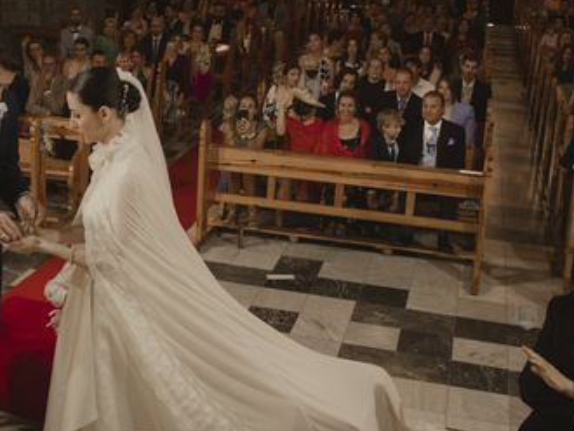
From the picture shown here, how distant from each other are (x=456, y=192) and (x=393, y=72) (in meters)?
2.24

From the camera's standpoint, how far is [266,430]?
400 centimetres

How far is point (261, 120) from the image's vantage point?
345 inches

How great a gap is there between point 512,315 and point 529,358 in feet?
10.3

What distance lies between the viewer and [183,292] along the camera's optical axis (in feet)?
12.5

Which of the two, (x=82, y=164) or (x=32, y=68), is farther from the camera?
(x=32, y=68)

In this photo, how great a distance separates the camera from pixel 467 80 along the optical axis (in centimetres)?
988

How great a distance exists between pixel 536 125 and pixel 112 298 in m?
9.50

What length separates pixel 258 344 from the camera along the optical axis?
4.10m

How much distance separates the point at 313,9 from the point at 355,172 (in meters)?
10.9

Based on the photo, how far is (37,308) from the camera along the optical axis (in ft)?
16.8

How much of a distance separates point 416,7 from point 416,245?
340 inches

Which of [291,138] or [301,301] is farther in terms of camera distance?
[291,138]

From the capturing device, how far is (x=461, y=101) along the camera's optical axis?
9700 millimetres

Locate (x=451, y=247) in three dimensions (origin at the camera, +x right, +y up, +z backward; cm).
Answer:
(131, -25, -792)

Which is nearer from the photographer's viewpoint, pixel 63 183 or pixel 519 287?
pixel 519 287

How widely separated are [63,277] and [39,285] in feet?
6.17

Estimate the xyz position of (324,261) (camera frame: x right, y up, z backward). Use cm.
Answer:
(29, -36, -760)

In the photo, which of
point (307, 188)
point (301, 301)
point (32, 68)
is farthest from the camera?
point (32, 68)

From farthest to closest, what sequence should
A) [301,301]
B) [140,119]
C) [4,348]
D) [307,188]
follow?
1. [307,188]
2. [301,301]
3. [4,348]
4. [140,119]

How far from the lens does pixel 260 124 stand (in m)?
8.66

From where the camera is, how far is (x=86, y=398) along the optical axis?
3574 mm

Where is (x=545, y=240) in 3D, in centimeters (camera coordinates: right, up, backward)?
(216, -20, -838)
